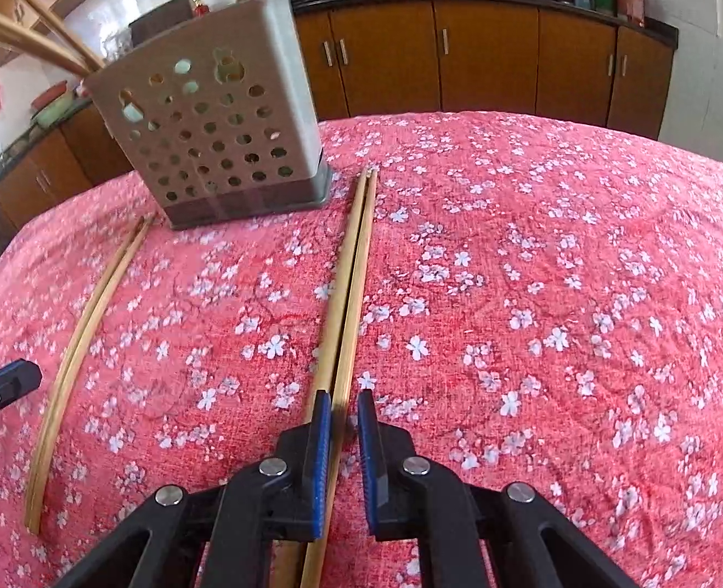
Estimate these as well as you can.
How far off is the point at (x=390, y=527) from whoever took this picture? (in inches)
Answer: I'd estimate 2.3in.
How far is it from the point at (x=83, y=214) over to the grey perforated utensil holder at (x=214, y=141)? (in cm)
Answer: roughly 28.6cm
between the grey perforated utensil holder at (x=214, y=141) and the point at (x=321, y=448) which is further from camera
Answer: I'd go with the grey perforated utensil holder at (x=214, y=141).
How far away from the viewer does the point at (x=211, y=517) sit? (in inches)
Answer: The point at (x=211, y=517) sits about 2.2in away.
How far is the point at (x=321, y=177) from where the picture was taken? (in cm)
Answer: Around 21.9cm.
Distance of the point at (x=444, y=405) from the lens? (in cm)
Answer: It's about 12.6cm away.
